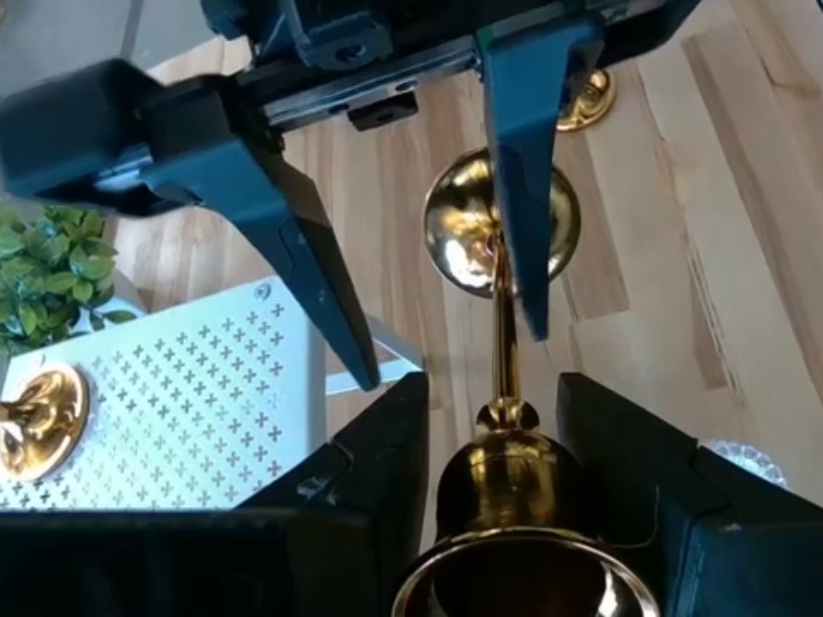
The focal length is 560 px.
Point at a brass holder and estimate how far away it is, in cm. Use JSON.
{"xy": [595, 100], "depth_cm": 44.7}
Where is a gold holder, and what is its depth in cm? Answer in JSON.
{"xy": [38, 420], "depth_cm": 30.9}
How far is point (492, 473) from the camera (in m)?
0.077
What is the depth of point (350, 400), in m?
0.432
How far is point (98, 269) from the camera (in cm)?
46.5
